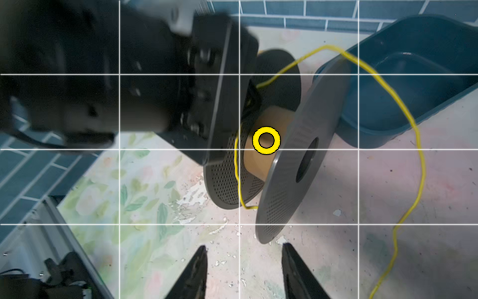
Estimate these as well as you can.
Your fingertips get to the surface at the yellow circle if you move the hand 2.6 cm to the right, 2.4 cm up and 9.8 cm forward.
